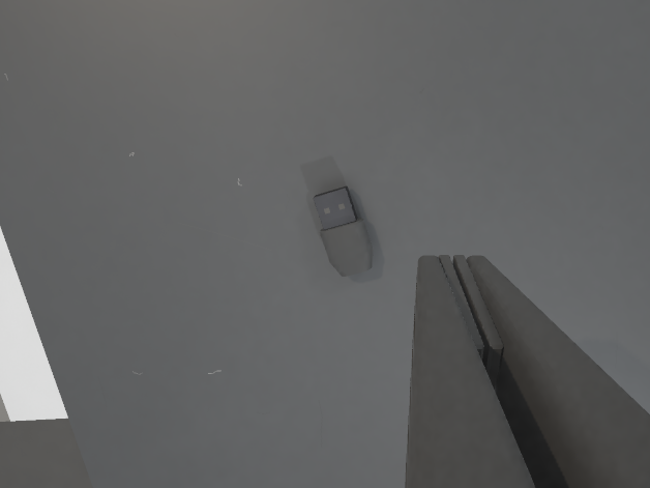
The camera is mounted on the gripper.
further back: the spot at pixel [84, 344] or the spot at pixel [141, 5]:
the spot at pixel [84, 344]
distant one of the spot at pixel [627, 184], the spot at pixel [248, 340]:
the spot at pixel [248, 340]
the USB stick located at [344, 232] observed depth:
177 mm
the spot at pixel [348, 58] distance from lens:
168 mm
